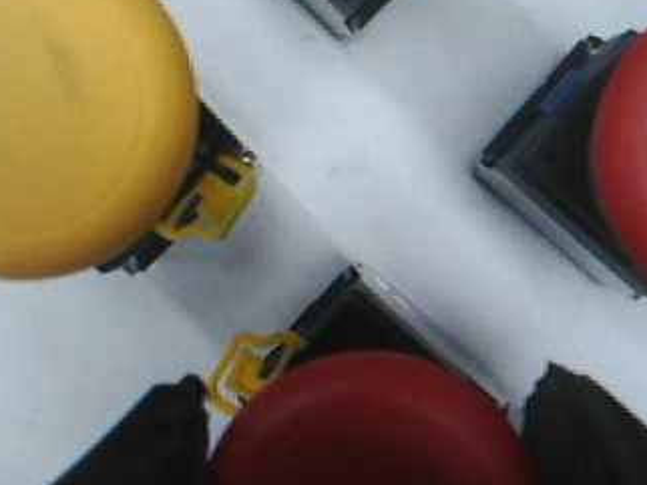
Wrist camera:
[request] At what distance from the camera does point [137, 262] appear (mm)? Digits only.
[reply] 162
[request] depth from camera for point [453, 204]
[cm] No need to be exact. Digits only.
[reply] 18
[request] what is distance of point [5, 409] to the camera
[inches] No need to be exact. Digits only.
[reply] 7
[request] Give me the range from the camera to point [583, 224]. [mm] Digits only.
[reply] 149
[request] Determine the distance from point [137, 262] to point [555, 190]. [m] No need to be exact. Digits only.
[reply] 0.07
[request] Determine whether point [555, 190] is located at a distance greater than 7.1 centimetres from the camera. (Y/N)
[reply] Y
